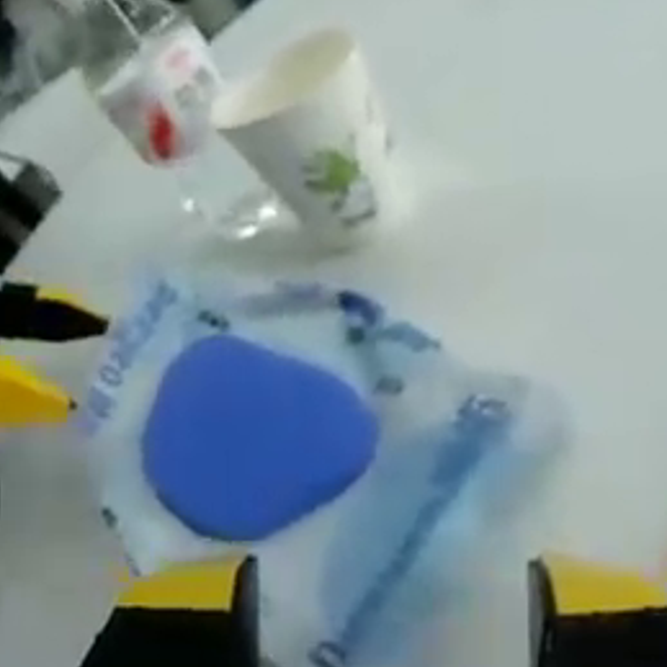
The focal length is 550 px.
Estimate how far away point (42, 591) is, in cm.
19.8
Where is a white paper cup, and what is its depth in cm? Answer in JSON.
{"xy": [305, 117], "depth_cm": 18.6}
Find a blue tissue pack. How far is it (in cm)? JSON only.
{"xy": [281, 423], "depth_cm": 18.6}
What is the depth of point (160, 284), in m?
0.261
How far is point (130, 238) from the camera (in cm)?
36.7
